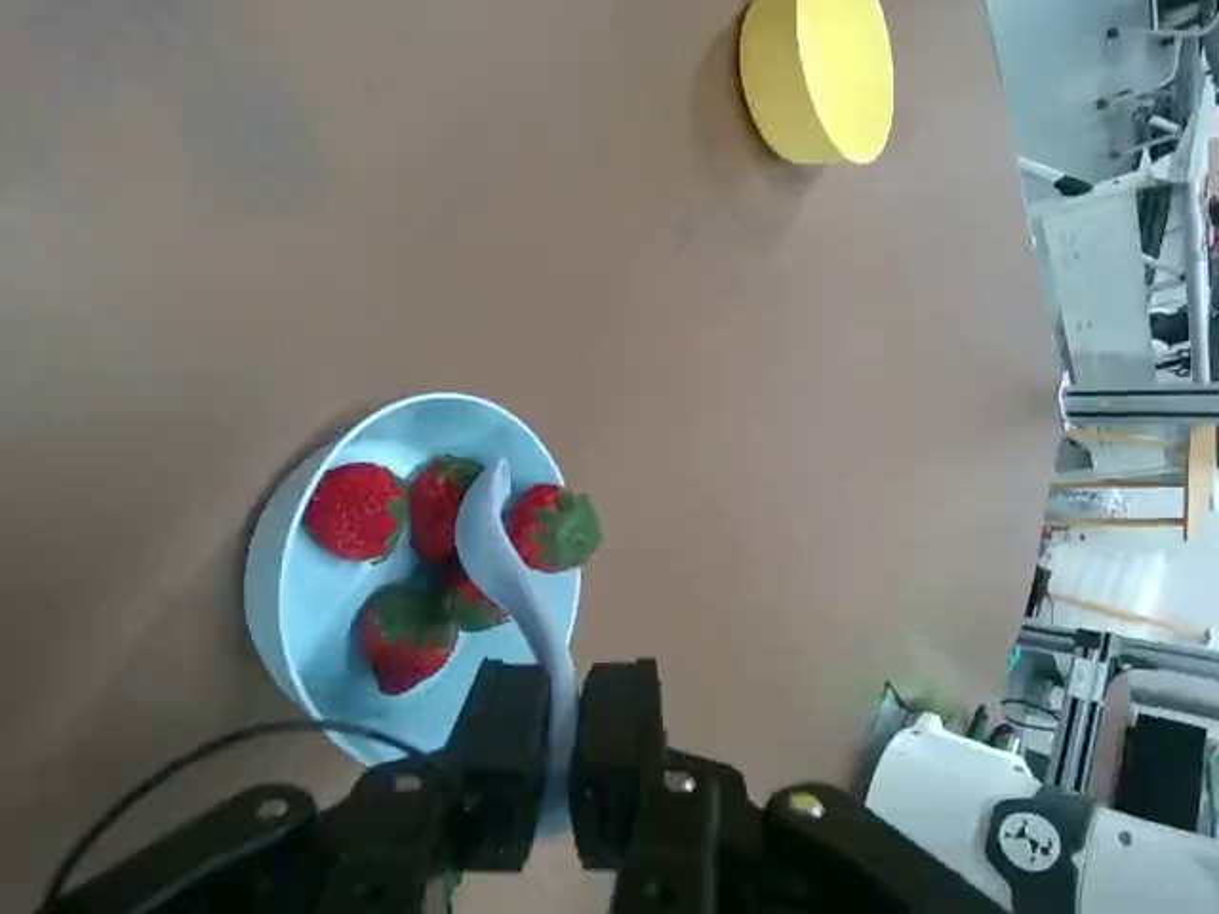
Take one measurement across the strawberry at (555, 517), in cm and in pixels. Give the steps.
Real size ≈ 3.0 cm
Edges: (555, 486), (555, 572)
Apparent size = 572 - 486 = 86 px
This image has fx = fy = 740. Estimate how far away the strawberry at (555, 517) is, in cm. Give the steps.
Depth = focal length × real size / apparent size = 740 × 3.0 / 86 = 25.8 cm
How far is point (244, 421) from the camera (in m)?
0.23
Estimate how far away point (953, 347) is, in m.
0.69
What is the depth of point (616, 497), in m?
0.36
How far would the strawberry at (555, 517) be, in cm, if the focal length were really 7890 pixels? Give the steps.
Depth = focal length × real size / apparent size = 7890 × 3.0 / 86 = 275.2 cm
